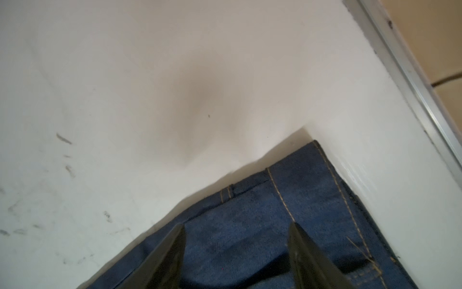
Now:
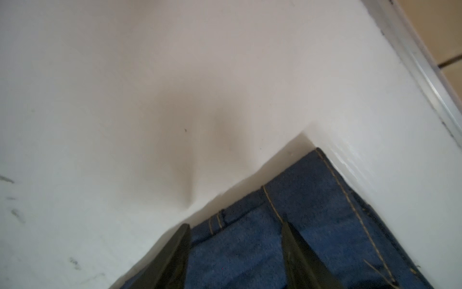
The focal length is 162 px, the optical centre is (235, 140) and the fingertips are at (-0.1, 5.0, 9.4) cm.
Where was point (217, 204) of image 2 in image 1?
[228, 180]
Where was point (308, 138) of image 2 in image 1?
[308, 132]
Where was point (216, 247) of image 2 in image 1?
[225, 213]
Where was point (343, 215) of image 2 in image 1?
[331, 194]
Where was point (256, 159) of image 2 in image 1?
[263, 145]
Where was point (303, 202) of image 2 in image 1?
[299, 182]
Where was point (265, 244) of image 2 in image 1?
[265, 216]
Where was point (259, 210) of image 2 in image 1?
[262, 186]
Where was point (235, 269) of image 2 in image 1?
[239, 234]
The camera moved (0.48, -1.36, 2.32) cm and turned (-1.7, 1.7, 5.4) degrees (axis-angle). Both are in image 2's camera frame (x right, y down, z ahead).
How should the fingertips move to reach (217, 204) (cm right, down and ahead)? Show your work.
Same point in image 1: (228, 180)
Lens distortion: small
With the camera's turn undone = (228, 180) rotated by (1.7, -1.7, -5.4) degrees = (227, 176)
Shift in y = 176 - 204 = -28 px
Pixels from centre = 176 - 140 = 36 px
Depth = (focal length × move down - pixels from centre × move ahead) / shift = (162 × (-1.36) - 36 × 2.32) / (-28) = (-220.32 - 83.52) / (-28) = -303.84 / (-28) = 10.9 cm
Right of the camera ≈ -1.2 cm
Down from the camera ≈ 4.0 cm
From the fingertips = (right, down, depth) - fingertips = (-1.2, 4.0, 10.9) - (-0.1, 5.0, 9.4) = (-1.1, -1.0, 1.5) cm
Between the fingers? no
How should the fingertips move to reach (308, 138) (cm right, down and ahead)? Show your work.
Same point in image 1: (308, 132)
Lens distortion: small
With the camera's turn undone = (308, 132) rotated by (1.7, -1.7, -5.4) degrees = (301, 121)
Shift in y = 121 - 138 = -17 px
Pixels from centre = 121 - 140 = -19 px
Depth = (focal length × move down - pixels from centre × move ahead) / shift = (162 × (-1.36) - (-19) × 2.32) / (-17) = (-220.32 - (-44.08)) / (-17) = -176.24 / (-17) = 10.4 cm
Right of the camera = (x - centre x) × depth / focal length = (308 - 235) × 10.4 / 162 = 4.7 cm
Down from the camera = (y - centre y) × depth / focal length = (138 - 140) × 10.4 / 162 = -0.1 cm
From the fingertips = (right, down, depth) - fingertips = (4.7, -0.1, 10.4) - (-0.1, 5.0, 9.4) = (4.8, -5.1, 1.0) cm
Between the fingers? no
